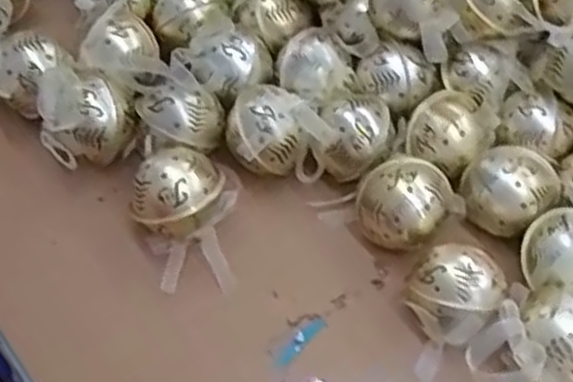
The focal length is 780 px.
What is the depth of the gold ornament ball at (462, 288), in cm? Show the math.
Edge pixels: (491, 256), (424, 333)
Real size ~ 6.0 cm
Size in the image = sqrt((491 - 424)**2 + (333 - 256)**2) = 102 px
Distance from the camera = focal length * real size / size in the image = 780 * 6.0 / 102 = 45.9 cm
